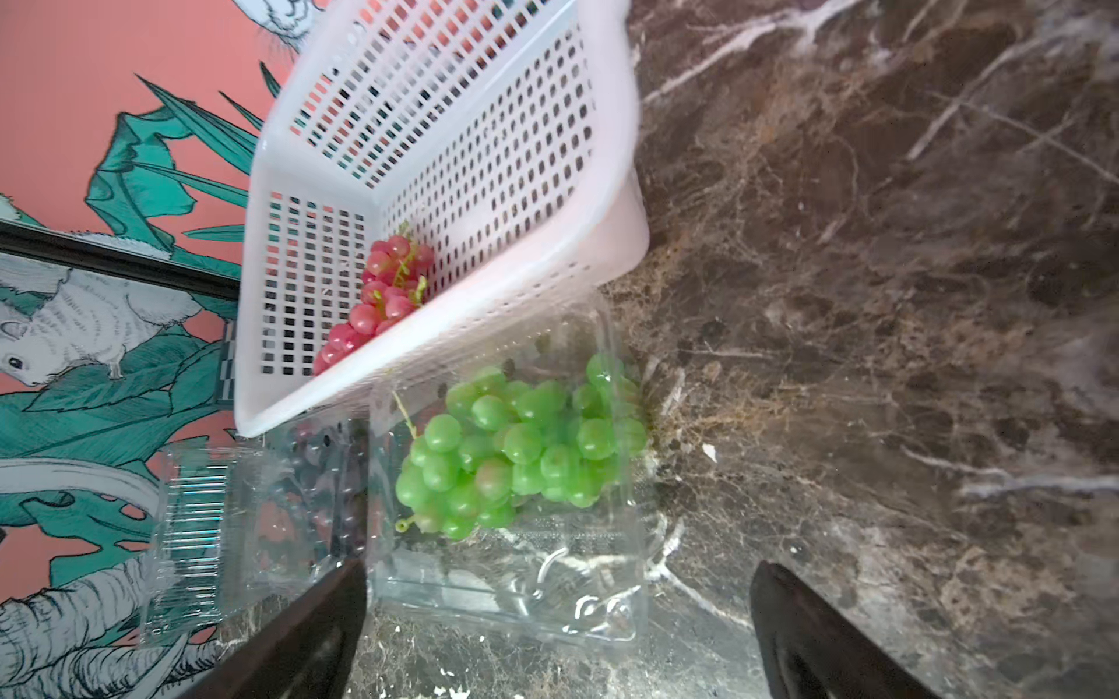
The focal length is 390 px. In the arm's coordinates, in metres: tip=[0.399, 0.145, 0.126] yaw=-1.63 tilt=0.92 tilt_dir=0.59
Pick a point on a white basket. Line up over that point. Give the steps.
White basket: at (444, 110)
Going straight down, the gripper lands at: (708, 523)
Offset right in the image ≈ -0.175 m
Offset up in the image ≈ 0.285 m
Image right, in the arm's axes = (cos(yaw), sin(yaw)) = (cos(-1.63), sin(-1.63)) = (-0.059, -0.998)
Image up, in the arm's axes = (-sin(yaw), cos(yaw)) = (0.998, -0.059)
Move = offset right · image right + offset up · image up = -0.175 · (-0.059, -0.998) + 0.285 · (0.998, -0.059) = (0.295, 0.158) m
Target = tip + move = (0.399, 0.145) + (0.295, 0.158) = (0.694, 0.303) m
Distance to move = √(0.295² + 0.158²) = 0.335 m
Lined up to begin with (within 0.02 m)? 0.335 ≥ 0.02, so no
